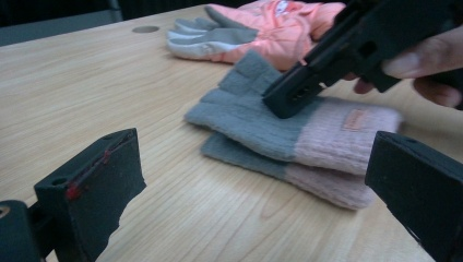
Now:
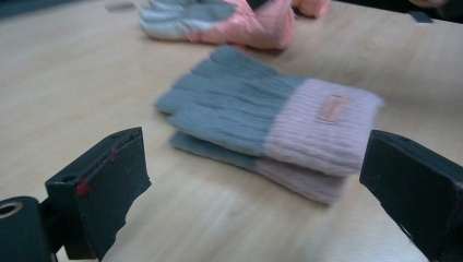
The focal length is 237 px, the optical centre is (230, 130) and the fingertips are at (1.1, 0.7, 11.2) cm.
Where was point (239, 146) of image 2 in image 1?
[270, 148]
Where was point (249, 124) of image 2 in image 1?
[278, 134]
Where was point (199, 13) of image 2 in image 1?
[222, 36]
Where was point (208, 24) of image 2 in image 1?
[231, 46]
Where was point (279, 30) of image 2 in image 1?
[298, 53]
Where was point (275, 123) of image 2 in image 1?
[303, 133]
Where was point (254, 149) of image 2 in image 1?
[285, 151]
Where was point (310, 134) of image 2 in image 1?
[337, 139]
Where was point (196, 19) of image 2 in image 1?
[219, 41]
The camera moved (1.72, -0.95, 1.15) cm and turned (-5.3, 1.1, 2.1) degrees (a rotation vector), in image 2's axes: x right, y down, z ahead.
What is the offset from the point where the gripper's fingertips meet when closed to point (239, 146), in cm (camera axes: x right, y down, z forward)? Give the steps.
In image 1: (270, 148)
Lens distortion: small
With the camera's turn undone = (270, 148) rotated by (5.3, -1.1, -2.1) degrees = (265, 125)
Disparity in x = 265 - 239 = 26 px
Pixels from centre = 265 - 230 = 35 px
Depth = (focal length · move right - pixels from centre · move ahead) / disparity = (237 · 1.72 - 35 · 1.15) / 26 = (407.64 - 40.25) / 26 = 367.39 / 26 = 14.1 cm
Right of the camera = (x - centre x) · depth / focal length = (239 - 230) · 14.1 / 237 = 0.5 cm
Down from the camera = (y - centre y) · depth / focal length = (146 - 130) · 14.1 / 237 = 1.0 cm
From the fingertips = (right, down, depth) - fingertips = (0.5, 1.0, 14.1) - (1.1, 0.7, 11.2) = (-0.6, 0.3, 2.9) cm
Between the fingers? no
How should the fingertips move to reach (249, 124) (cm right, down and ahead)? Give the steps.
In image 1: (278, 134)
Lens distortion: small
With the camera's turn undone = (278, 134) rotated by (5.3, -1.1, -2.1) degrees = (273, 110)
Disparity in x = 273 - 249 = 24 px
Pixels from centre = 273 - 230 = 43 px
Depth = (focal length · move right - pixels from centre · move ahead) / disparity = (237 · 1.72 - 43 · 1.15) / 24 = (407.64 - 49.45) / 24 = 358.19 / 24 = 14.9 cm
Right of the camera = (x - centre x) · depth / focal length = (249 - 230) · 14.9 / 237 = 1.2 cm
Down from the camera = (y - centre y) · depth / focal length = (124 - 130) · 14.9 / 237 = -0.4 cm
From the fingertips = (right, down, depth) - fingertips = (1.2, -0.4, 14.9) - (1.1, 0.7, 11.2) = (0.1, -1.1, 3.7) cm
Between the fingers? no
